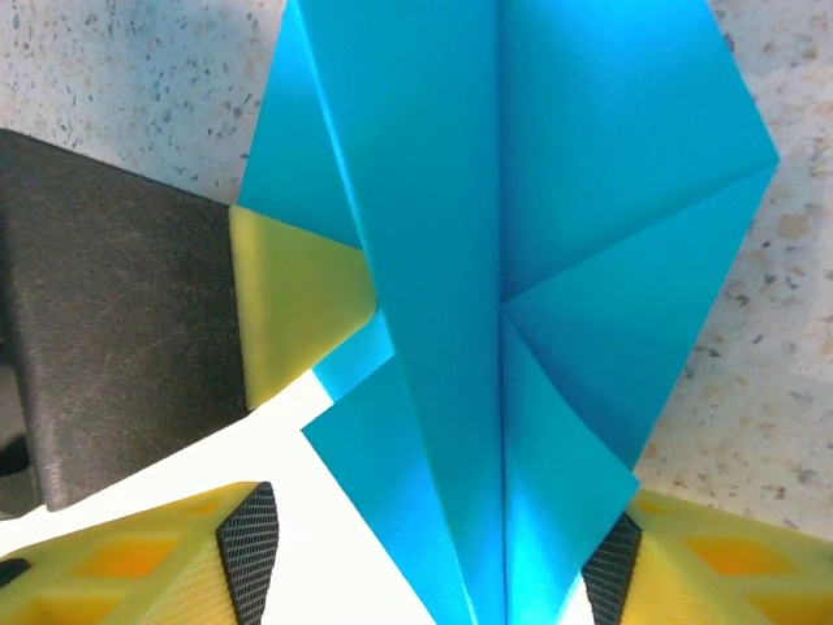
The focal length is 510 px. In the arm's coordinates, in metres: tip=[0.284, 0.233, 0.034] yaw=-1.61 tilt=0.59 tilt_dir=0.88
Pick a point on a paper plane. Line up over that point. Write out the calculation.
Paper plane: pixel (521, 197)
Going straight down, the gripper lands at: (478, 458)
Error right in the picture ≈ 0.013 m
Error up in the picture ≈ 0.056 m
Picture right, in the arm's axes = (cos(yaw), sin(yaw)) = (cos(-1.61), sin(-1.61)) = (-0.039, -0.999)
Picture up, in the arm's axes = (-sin(yaw), cos(yaw)) = (0.999, -0.039)
Move = error right · picture right + error up · picture up = 0.013 · (-0.039, -0.999) + 0.056 · (0.999, -0.039) = (0.055, -0.015) m
Target = tip + move = (0.284, 0.233) + (0.055, -0.015) = (0.339, 0.218) m
Length of the move = √(0.055² + (-0.015)²) = 0.057 m
Already lined up (within 0.02 m)? 0.057 ≥ 0.02, so no
